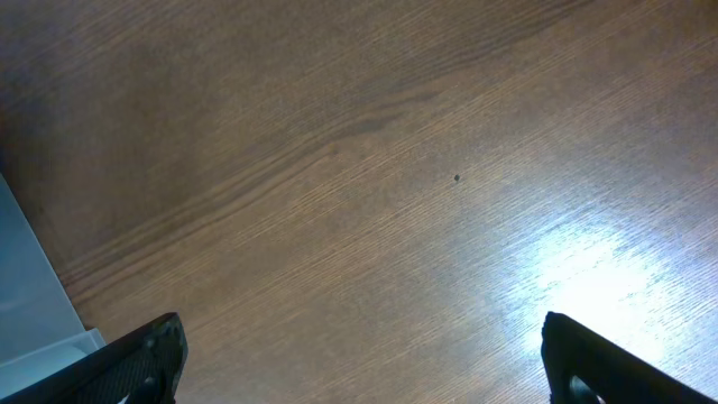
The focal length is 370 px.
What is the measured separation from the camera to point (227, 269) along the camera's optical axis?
31.5cm

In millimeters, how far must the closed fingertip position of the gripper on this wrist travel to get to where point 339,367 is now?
248

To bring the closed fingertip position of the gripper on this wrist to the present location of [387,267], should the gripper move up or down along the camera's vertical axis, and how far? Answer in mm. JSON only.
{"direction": "down", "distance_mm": 23}

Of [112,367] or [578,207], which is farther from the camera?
[578,207]

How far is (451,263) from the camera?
1.034 ft

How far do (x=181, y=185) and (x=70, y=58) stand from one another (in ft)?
0.483

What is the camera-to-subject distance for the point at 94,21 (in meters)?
0.314

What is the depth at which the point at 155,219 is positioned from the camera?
12.40 inches

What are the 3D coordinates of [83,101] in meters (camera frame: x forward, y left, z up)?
(0.314, 0.237, 0.087)

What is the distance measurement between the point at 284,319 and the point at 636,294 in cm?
30.9

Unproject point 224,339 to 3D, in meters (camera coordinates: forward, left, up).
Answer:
(0.316, 0.114, -0.121)

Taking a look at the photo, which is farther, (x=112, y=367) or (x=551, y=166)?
(x=551, y=166)

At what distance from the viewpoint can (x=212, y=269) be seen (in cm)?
31.5

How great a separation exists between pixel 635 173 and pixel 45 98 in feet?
1.701

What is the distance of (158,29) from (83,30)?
0.066 m

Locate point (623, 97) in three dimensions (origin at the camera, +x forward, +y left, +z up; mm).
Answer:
(313, -232, 90)

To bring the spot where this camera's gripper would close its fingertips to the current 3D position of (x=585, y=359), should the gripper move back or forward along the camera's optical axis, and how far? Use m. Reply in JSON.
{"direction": "back", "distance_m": 0.020}

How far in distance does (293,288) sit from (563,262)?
0.775ft

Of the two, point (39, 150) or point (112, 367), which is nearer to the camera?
point (112, 367)

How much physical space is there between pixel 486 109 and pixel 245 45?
21.6 cm

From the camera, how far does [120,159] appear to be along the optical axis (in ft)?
1.032

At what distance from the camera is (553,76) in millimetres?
313

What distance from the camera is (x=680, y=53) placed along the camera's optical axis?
0.313 m

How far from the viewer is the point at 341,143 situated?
1.031ft

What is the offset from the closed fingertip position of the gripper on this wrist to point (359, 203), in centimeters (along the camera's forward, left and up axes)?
(22.0, -0.3, 3.2)
